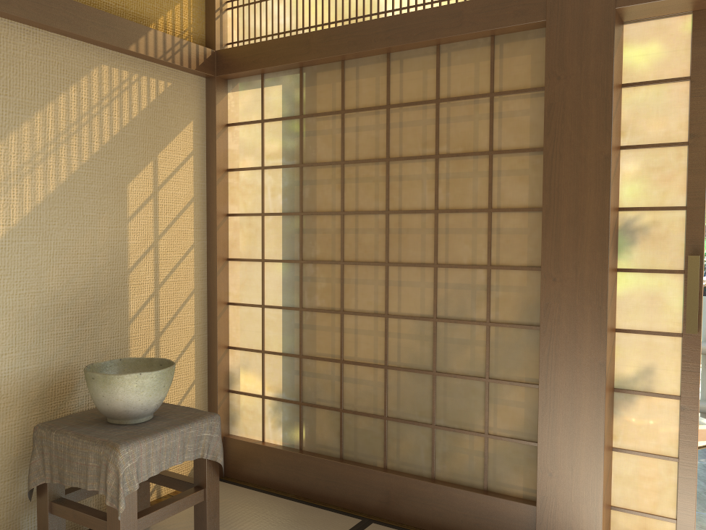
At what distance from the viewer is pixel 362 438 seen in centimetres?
320

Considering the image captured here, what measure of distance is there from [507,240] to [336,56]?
122 cm

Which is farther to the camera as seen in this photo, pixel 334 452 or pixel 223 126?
pixel 223 126

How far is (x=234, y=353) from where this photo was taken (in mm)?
3627

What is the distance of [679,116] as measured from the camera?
2516 millimetres

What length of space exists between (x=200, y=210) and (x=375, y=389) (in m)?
1.37

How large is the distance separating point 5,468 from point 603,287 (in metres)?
2.52

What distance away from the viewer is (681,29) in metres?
2.50

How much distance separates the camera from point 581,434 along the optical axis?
8.38ft

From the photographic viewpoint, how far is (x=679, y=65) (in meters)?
2.51

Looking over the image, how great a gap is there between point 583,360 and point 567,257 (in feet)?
1.36

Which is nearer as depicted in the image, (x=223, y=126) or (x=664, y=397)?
(x=664, y=397)

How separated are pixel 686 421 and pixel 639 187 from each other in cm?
94

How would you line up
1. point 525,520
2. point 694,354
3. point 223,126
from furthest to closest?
point 223,126
point 525,520
point 694,354

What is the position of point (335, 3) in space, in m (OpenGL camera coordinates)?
(-0.09, 1.29, -3.19)

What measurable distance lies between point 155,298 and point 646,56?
250 centimetres

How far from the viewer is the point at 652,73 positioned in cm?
256

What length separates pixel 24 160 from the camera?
2.66m

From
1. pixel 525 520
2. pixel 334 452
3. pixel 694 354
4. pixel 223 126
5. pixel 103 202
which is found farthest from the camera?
pixel 223 126

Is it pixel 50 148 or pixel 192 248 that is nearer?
pixel 50 148

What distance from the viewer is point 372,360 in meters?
3.15

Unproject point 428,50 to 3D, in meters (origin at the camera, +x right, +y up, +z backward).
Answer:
(0.35, 0.98, -2.94)

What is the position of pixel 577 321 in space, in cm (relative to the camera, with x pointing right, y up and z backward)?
(89, -23, -255)
